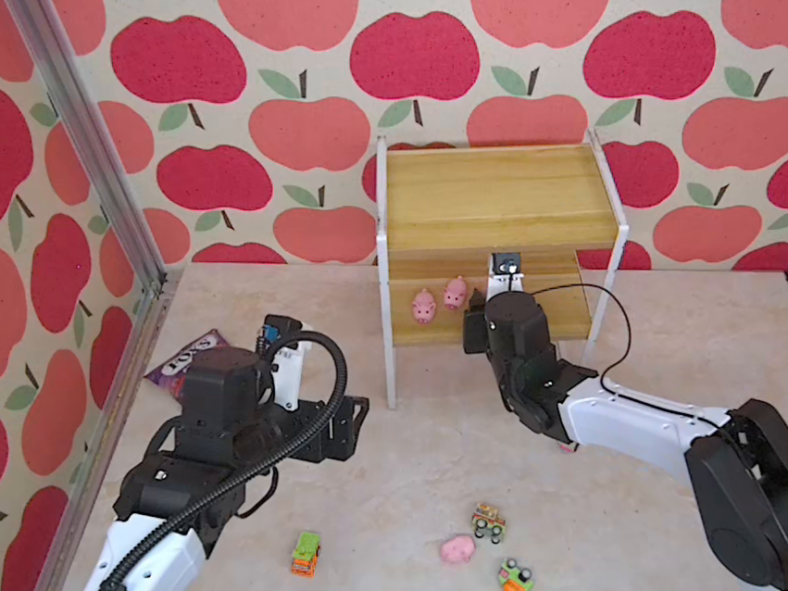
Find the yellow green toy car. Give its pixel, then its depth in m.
(487, 521), 0.903 m
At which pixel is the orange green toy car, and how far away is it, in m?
(305, 558), 0.878 m
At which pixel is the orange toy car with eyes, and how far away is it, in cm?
(516, 581), 86.0 cm
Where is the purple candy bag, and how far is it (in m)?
(171, 373), 1.062 m
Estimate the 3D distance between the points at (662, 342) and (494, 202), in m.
0.453
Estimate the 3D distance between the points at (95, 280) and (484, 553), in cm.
74.9
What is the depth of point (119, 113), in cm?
101.7
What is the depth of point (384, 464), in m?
0.997
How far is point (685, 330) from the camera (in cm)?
115.5
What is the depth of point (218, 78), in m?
0.987
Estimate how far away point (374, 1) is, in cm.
91.0
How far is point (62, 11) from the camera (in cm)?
90.4
